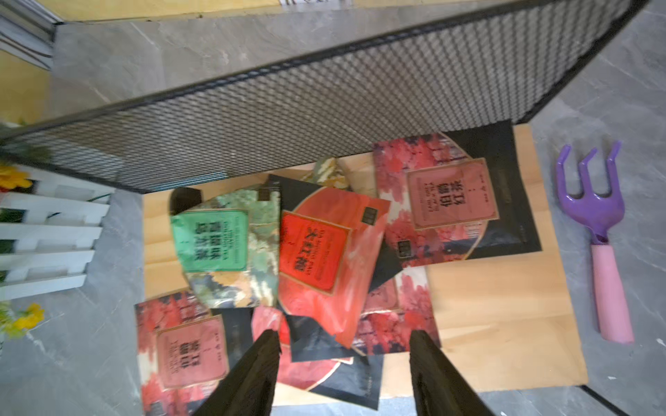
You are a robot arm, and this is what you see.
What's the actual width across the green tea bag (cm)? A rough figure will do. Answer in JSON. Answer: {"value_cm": 6}
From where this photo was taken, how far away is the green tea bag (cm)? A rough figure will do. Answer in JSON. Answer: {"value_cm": 15}
